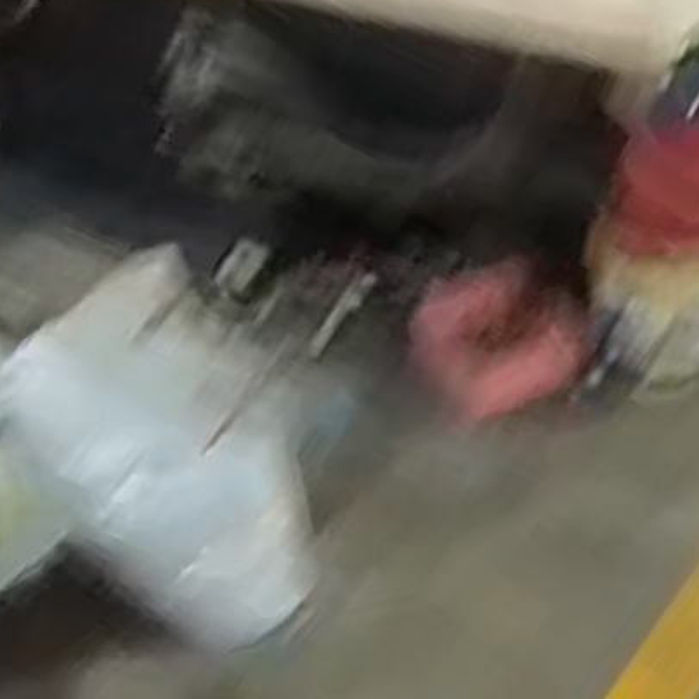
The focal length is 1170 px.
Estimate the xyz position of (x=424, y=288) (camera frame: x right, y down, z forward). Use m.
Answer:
(0.159, -0.129, 2.493)

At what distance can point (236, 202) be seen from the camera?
234.2cm

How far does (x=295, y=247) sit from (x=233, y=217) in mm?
149

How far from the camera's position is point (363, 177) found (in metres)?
2.393

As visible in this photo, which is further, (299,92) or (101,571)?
(299,92)

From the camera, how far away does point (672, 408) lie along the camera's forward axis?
7.312 feet

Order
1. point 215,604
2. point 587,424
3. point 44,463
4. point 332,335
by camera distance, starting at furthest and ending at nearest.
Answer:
1. point 332,335
2. point 587,424
3. point 215,604
4. point 44,463

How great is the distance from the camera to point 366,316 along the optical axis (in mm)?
2490

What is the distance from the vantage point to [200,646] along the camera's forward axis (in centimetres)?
185.2

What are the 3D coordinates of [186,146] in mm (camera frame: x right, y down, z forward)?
(-302, -378, 2234)

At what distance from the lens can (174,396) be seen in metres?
1.725

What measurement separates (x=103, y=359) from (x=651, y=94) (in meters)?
1.049

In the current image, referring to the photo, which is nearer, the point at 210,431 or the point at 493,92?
the point at 210,431

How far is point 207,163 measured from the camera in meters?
2.277

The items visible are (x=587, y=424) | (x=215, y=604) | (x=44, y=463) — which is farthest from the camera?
(x=587, y=424)

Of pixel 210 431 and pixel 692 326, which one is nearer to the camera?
pixel 210 431

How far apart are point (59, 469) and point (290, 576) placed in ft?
1.323

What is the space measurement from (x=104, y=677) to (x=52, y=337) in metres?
0.542

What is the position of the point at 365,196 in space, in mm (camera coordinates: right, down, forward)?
(33, -313, 2429)

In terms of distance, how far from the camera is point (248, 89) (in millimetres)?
2233

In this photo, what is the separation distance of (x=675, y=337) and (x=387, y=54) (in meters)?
0.772

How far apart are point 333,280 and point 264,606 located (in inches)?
32.95

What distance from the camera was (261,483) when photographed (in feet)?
5.945
